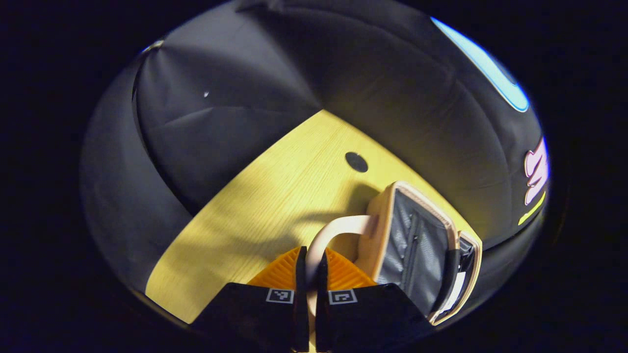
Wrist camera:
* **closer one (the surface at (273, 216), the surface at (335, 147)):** the surface at (273, 216)
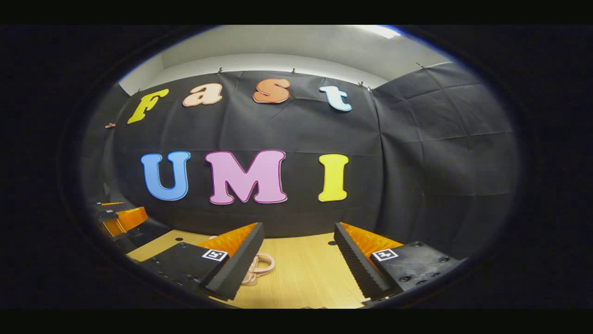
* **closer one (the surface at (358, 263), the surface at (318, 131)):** the surface at (358, 263)
